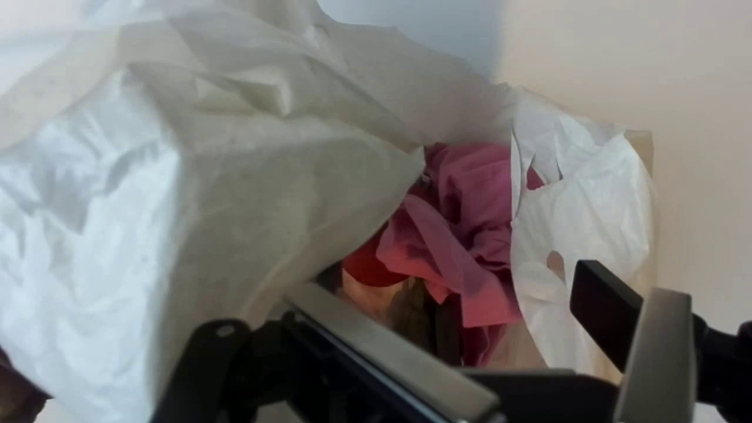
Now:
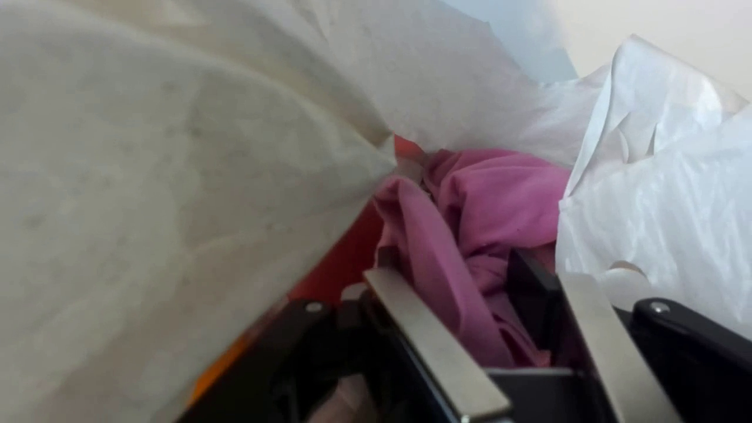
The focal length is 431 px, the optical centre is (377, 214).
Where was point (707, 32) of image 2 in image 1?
[640, 27]
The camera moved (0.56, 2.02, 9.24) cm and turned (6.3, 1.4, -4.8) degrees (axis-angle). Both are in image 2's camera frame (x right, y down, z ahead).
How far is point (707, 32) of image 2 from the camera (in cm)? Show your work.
Match in image 1: (640, 27)
Lens distortion: small
Corrected for the turn = (640, 27) rotated by (-6.3, -1.4, 4.8) degrees = (628, 104)
Parallax in x = 628 - 707 = -79 px
Pixels from centre = 628 - 377 = 251 px
Depth = (focal length · move right - pixels from centre · move ahead) / parallax = (431 · 0.56 - 251 · 9.24) / (-79) = (241.36 - 2319.24) / (-79) = -2077.88 / (-79) = 26.3 cm
